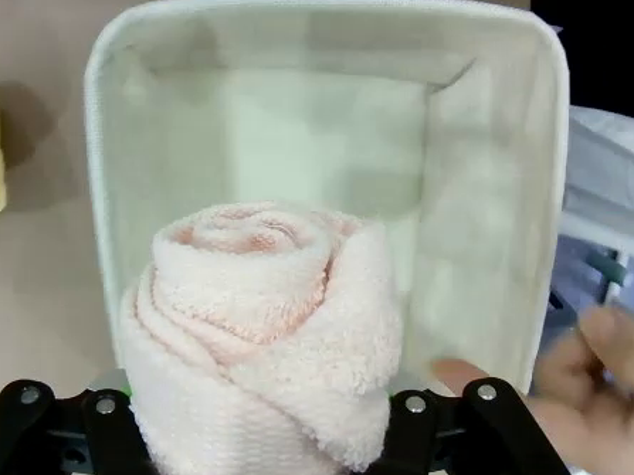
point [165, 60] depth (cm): 26.7
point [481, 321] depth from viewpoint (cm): 33.6
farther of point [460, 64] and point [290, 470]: point [460, 64]
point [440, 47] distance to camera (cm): 27.6
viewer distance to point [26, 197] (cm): 28.8
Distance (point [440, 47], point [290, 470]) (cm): 25.3
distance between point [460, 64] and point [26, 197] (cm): 28.7
